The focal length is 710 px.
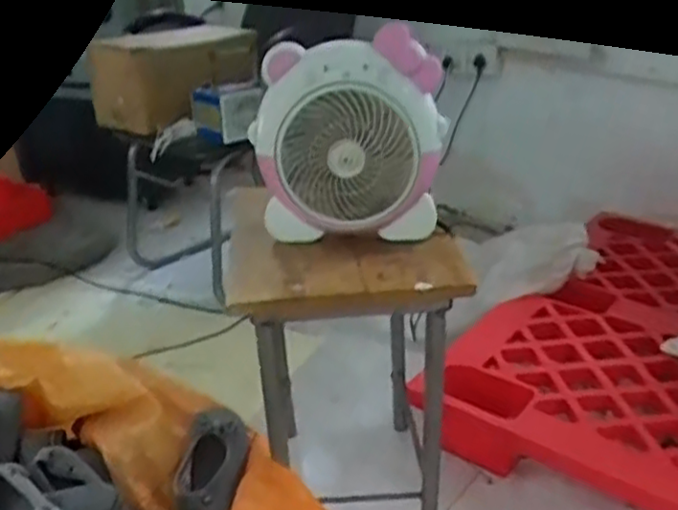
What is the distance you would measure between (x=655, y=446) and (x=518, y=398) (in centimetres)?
23.9

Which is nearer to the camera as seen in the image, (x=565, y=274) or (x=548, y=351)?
(x=548, y=351)

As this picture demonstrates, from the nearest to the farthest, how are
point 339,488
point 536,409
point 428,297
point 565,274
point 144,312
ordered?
point 428,297 → point 536,409 → point 339,488 → point 565,274 → point 144,312

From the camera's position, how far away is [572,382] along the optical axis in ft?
4.535

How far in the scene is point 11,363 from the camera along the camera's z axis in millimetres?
1214

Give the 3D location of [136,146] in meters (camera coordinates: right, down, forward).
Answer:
(-0.573, -0.307, 2.012)

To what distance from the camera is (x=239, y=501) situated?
3.422ft

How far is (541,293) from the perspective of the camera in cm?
161.2

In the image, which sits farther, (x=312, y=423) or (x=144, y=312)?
(x=144, y=312)

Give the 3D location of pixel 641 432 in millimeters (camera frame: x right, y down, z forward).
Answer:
(503, 296, 1184)

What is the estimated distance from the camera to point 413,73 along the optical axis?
0.983 meters

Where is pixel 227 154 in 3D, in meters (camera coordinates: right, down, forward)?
(-0.282, -0.253, 1.798)

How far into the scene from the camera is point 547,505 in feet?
4.087

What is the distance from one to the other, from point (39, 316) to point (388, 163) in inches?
52.30

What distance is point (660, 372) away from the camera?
1.356m

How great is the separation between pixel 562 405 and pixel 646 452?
168mm

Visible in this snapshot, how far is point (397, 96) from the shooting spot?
100.8 cm

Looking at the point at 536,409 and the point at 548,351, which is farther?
the point at 548,351

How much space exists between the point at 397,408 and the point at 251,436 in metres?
0.334

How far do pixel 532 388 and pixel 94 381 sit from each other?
2.582 feet

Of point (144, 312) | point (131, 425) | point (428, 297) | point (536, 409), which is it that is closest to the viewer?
point (428, 297)

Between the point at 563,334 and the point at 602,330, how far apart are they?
0.280ft

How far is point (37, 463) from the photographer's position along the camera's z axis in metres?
1.051
